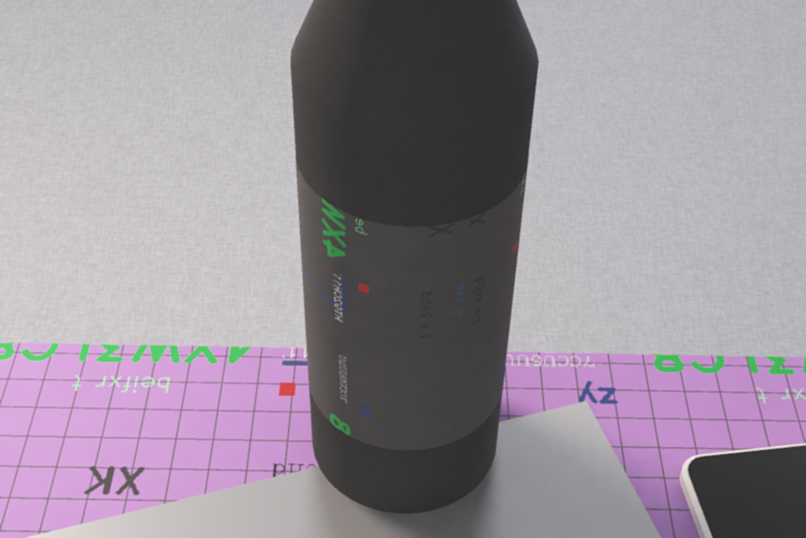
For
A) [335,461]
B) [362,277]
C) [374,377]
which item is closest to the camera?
[362,277]

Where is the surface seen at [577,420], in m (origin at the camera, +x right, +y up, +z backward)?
(0.073, -0.063, -0.512)

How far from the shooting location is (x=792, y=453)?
0.49 metres

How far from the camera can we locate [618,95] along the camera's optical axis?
226.6 centimetres

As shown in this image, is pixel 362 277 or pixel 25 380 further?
pixel 25 380

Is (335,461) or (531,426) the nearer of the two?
(335,461)

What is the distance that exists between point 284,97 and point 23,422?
1781mm

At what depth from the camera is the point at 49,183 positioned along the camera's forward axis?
2.06m

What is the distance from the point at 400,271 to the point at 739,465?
0.605 ft

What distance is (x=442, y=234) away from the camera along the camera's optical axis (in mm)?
377

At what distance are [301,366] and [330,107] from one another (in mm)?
200

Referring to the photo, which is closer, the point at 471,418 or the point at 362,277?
the point at 362,277

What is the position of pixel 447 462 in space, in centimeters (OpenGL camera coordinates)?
(1.7, -7.3, -46.0)

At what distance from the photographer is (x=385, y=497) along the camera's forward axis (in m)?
0.47

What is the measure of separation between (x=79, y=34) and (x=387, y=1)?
85.63 inches

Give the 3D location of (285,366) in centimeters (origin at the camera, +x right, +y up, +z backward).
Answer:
(-5.1, -4.2, -53.2)

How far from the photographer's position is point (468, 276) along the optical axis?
394mm

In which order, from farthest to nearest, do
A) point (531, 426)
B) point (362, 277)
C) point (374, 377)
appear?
point (531, 426) > point (374, 377) > point (362, 277)

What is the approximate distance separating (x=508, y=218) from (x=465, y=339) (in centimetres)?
4.8

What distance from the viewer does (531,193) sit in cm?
206.1

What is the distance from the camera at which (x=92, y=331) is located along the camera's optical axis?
181.9 cm

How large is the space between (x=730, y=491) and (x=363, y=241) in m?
0.20

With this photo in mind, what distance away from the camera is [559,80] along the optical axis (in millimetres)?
2298
